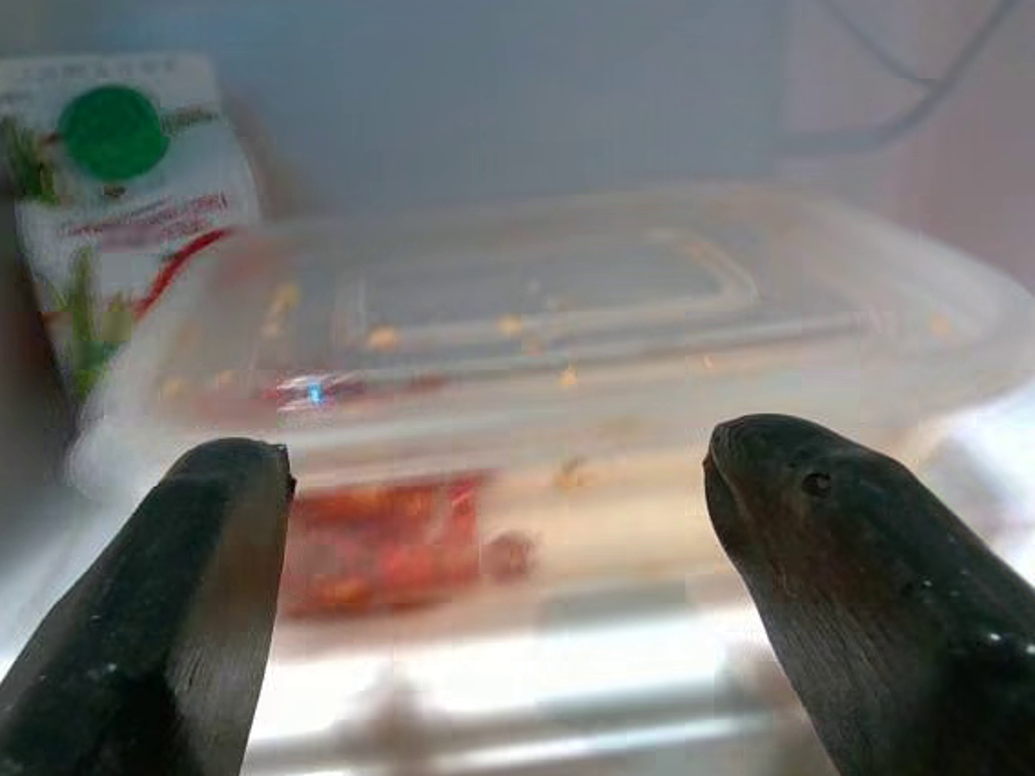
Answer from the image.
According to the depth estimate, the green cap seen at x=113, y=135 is 21 centimeters from the camera.
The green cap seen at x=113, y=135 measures 3 centimeters across.
